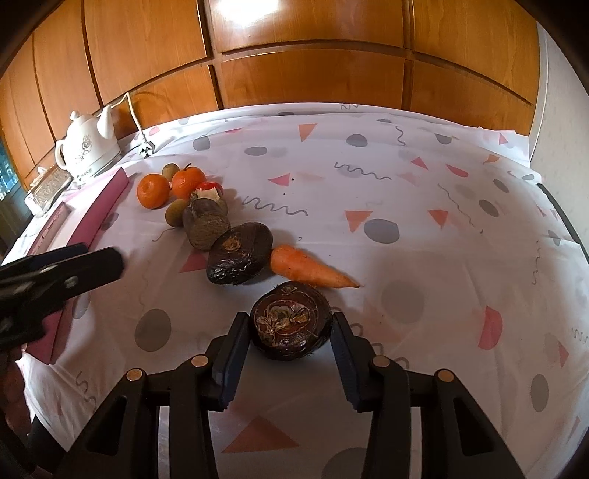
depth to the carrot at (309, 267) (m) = 0.141
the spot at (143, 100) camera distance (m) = 0.370
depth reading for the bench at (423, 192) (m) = 0.208
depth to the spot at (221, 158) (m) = 0.283
